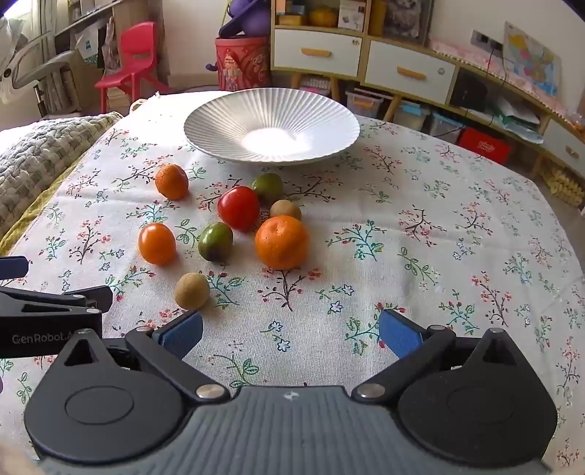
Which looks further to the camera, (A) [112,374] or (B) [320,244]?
(B) [320,244]

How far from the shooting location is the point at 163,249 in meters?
0.20

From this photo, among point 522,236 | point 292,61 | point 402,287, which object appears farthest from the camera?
point 292,61

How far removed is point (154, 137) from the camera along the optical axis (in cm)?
33.4

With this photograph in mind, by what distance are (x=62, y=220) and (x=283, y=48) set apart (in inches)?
42.12

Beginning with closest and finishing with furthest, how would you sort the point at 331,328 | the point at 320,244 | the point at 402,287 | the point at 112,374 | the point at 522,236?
the point at 112,374, the point at 331,328, the point at 402,287, the point at 320,244, the point at 522,236

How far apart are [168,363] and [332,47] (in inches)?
46.06

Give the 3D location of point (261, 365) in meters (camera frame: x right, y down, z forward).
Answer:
(-0.019, 0.075, 0.163)

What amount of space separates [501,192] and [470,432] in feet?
1.39

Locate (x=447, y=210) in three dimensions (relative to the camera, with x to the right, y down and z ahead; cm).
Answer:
(18.1, -4.4, 27.5)

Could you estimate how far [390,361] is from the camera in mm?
164

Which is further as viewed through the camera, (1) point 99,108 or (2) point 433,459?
(1) point 99,108

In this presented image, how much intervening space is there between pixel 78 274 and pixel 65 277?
0.02 m

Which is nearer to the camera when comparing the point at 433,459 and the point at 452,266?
the point at 433,459

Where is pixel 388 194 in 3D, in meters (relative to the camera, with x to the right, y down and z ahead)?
(0.106, -0.059, 0.278)

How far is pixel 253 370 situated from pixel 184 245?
121 mm

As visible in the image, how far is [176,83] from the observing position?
4.497 ft

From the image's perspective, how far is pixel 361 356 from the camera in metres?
0.17

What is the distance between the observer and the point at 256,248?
0.664 ft

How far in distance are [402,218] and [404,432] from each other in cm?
24.2

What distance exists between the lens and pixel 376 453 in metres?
0.04

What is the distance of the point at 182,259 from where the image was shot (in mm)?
212

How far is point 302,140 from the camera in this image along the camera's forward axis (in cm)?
32.2
